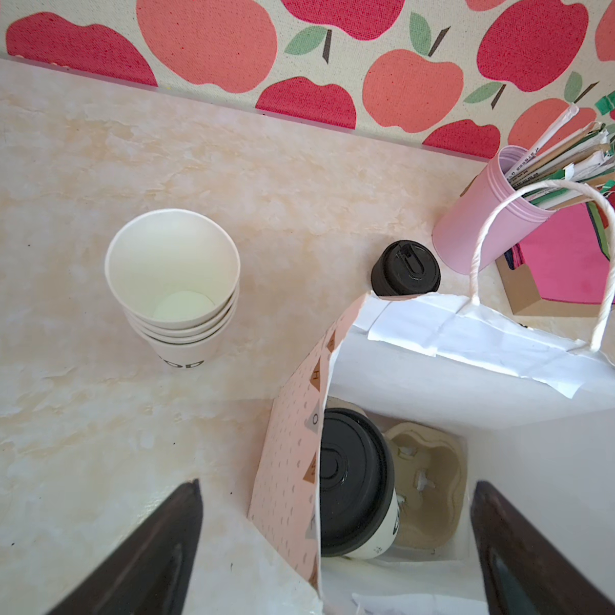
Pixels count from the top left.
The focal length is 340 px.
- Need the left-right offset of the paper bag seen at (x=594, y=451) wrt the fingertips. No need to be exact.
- Right by 18 cm
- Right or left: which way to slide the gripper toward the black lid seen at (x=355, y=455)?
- Right
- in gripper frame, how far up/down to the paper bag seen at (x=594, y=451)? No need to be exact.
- Down by 11 cm
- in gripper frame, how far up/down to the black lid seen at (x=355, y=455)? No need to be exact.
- Down by 9 cm
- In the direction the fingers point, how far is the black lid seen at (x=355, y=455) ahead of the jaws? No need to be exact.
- 9 cm
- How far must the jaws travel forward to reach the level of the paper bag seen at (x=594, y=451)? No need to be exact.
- 11 cm
